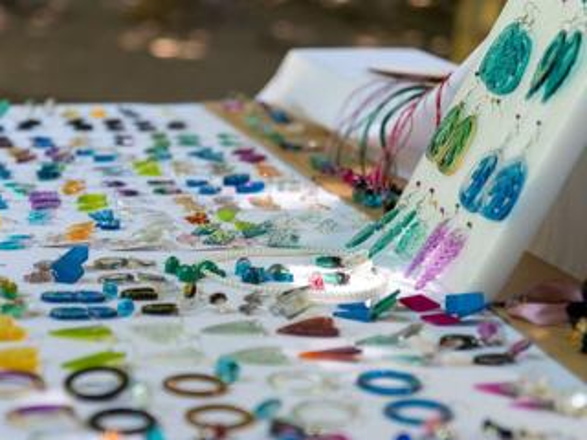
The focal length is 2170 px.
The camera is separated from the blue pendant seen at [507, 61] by 1.26 m.
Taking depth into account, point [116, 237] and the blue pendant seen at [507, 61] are 0.25 m apart.
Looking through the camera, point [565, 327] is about 1.16 m away.
